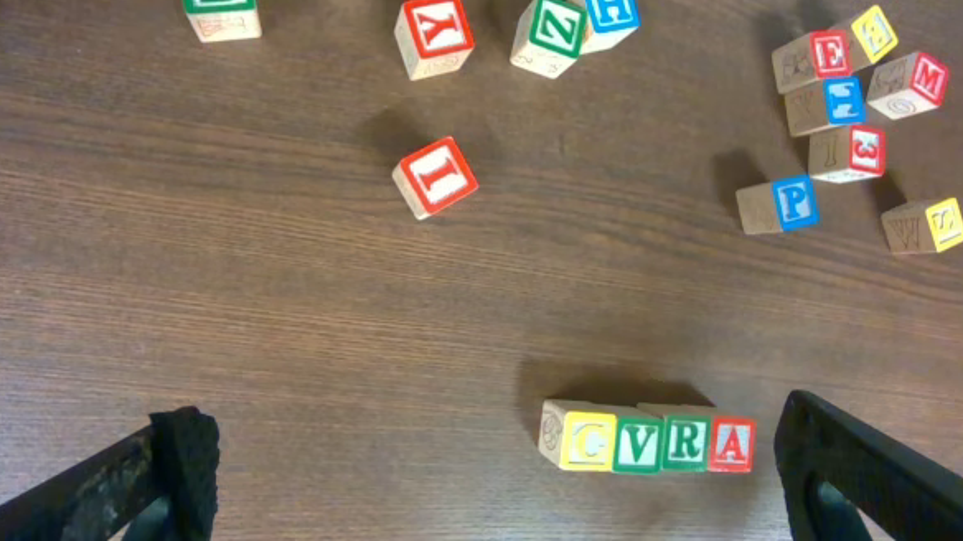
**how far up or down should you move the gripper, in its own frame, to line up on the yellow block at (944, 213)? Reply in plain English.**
It's 68 millimeters down in the gripper's frame.

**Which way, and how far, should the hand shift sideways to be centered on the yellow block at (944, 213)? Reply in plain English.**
317 millimeters to the right, roughly.

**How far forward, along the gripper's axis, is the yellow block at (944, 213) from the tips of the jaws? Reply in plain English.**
265 millimeters in the pointing direction.

